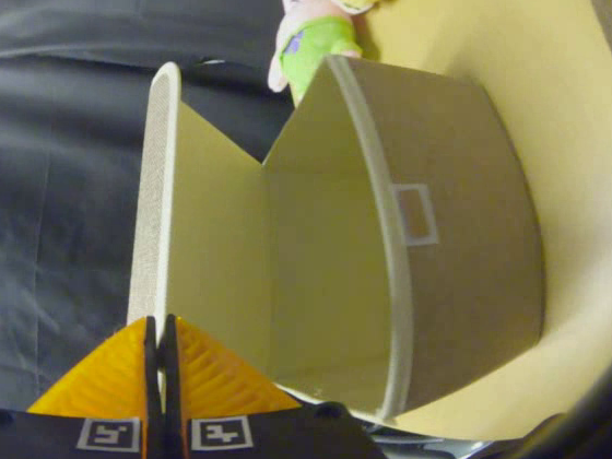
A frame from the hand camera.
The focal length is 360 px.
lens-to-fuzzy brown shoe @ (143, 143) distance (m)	not found
the surface at (212, 45) z-depth (m)	0.779
distance from camera to the surface at (37, 159) (m)	0.718
the box @ (440, 242) depth (from camera) (m)	0.194
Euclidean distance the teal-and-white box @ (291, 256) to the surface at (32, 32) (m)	not found
